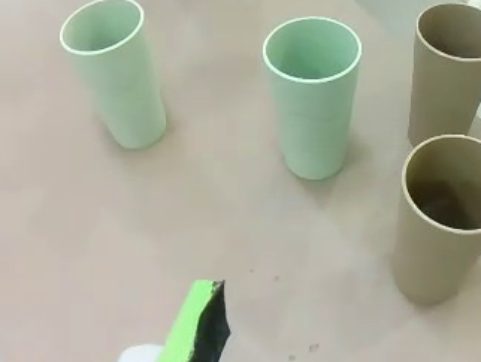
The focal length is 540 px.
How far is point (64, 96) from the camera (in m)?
0.720
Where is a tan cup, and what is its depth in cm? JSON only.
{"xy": [457, 201], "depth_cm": 46.0}
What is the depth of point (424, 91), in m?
0.534
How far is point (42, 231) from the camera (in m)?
0.578
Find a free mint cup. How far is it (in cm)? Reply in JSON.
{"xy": [311, 53], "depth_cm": 54.1}
